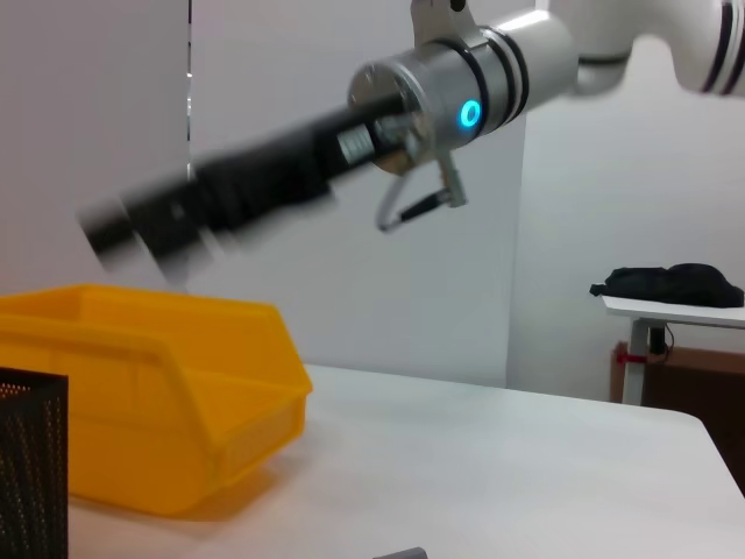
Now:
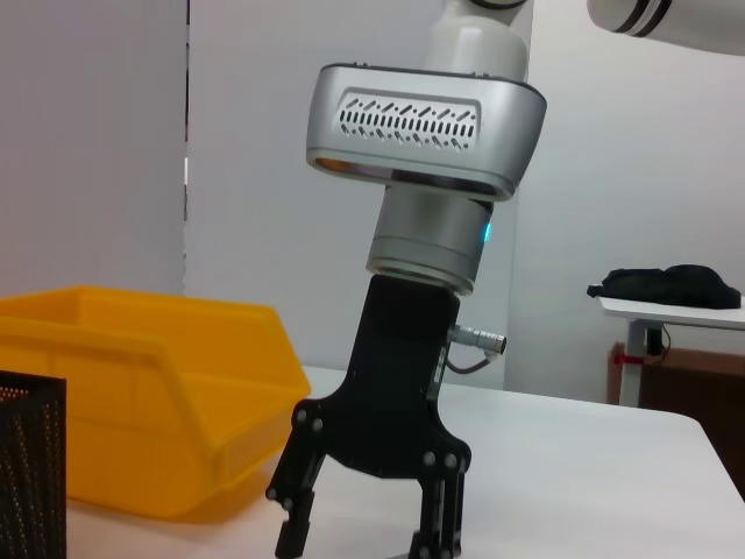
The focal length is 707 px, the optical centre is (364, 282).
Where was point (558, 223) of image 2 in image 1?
[560, 221]
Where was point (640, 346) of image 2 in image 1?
[643, 345]
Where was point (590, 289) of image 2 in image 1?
[593, 288]
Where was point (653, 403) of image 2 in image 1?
[656, 401]
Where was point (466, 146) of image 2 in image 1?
moved
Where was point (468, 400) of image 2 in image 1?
[470, 397]
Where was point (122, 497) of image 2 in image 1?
[124, 494]
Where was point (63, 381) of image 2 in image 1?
[65, 377]
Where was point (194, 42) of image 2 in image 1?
[197, 41]
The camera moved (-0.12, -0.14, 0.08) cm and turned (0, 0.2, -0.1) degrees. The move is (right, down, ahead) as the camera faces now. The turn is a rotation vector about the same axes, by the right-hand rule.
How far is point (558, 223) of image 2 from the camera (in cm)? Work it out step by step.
In image 1: (560, 221)
Lens distortion: small
With the camera's turn undone = (560, 221) rotated by (0, -0.2, 0.1) degrees = (557, 221)
Disparity in y = 221 - 223 = -2 px, too small to triangulate
Estimated depth ≈ 261.6 cm
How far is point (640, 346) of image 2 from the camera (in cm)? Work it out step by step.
In image 1: (643, 345)
Lens distortion: small
With the camera's turn undone = (643, 345) rotated by (0, -0.2, 0.1) degrees = (640, 345)
Disparity in y = 345 - 346 = -1 px, too small to triangulate
Estimated depth ≈ 216.0 cm
